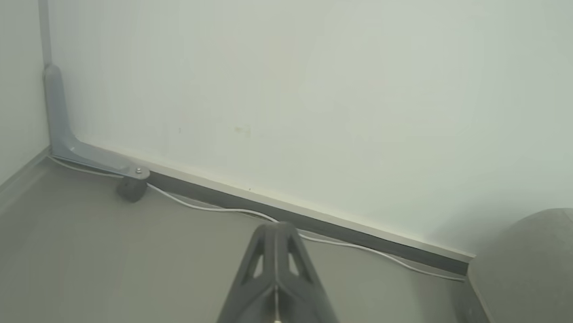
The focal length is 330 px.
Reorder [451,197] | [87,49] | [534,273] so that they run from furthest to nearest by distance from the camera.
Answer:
[451,197], [87,49], [534,273]

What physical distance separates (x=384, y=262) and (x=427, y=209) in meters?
0.17

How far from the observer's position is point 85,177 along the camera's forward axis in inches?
30.30

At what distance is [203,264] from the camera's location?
0.66 metres

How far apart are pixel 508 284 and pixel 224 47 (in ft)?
2.30

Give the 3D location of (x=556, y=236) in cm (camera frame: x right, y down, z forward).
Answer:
(48.1, 13.2, 56.4)

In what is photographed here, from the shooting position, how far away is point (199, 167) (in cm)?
78.5

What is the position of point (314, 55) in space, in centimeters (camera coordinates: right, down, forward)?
(5.3, -19.4, 64.1)

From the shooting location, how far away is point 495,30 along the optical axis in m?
0.60

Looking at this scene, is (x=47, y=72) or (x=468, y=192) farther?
(x=468, y=192)

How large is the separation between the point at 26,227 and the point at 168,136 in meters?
0.33

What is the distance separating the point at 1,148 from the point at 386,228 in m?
0.83

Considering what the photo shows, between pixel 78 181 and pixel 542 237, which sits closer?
pixel 542 237

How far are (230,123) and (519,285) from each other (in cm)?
64.7

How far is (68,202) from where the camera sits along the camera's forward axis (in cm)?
68.9

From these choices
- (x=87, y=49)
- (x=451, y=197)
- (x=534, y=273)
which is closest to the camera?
(x=534, y=273)

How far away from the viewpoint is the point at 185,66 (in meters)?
0.66

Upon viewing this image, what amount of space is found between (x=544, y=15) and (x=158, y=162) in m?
0.80

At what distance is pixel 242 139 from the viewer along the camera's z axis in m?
0.74

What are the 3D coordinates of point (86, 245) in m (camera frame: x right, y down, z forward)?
(-0.389, 0.161, 0.613)

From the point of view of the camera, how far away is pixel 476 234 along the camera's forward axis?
32.79 inches

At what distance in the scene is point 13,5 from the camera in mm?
524

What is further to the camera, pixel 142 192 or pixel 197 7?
pixel 142 192
